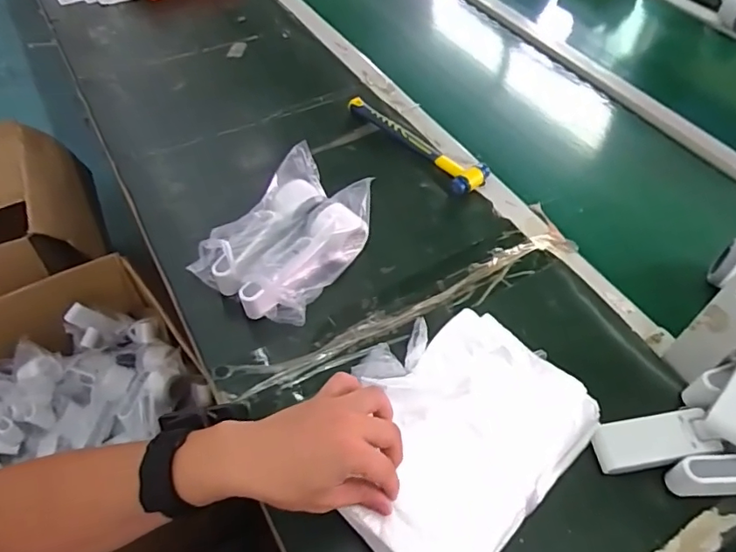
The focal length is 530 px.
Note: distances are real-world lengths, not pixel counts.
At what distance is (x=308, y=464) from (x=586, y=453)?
27.1cm

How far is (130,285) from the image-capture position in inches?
40.88

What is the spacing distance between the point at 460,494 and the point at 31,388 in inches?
31.38

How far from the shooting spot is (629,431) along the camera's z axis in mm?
472

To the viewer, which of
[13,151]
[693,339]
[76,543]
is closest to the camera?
[76,543]

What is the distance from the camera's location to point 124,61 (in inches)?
34.56

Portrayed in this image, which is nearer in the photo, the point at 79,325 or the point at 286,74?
the point at 286,74

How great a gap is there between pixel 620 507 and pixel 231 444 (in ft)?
1.112

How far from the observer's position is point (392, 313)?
57.8 cm

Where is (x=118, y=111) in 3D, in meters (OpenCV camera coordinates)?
(-0.374, -0.247, 0.789)

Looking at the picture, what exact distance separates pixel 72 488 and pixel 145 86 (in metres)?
0.651

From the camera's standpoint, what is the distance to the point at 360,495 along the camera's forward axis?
38.7 centimetres

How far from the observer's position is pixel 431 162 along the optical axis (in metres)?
0.720

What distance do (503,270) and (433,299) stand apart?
0.297ft

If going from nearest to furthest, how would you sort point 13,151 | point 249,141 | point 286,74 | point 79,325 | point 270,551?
point 270,551, point 249,141, point 286,74, point 79,325, point 13,151

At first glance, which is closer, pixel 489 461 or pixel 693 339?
pixel 489 461

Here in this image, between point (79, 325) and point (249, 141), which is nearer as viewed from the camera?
point (249, 141)

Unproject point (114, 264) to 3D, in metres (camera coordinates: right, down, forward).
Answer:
(-0.490, -0.023, 1.016)

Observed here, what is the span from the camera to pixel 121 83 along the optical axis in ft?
2.727

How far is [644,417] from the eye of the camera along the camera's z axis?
47.7 cm

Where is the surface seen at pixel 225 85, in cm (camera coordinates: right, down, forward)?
(-22.8, -30.6, 84.4)

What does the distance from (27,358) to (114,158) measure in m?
0.447

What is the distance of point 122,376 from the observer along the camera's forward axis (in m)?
0.953
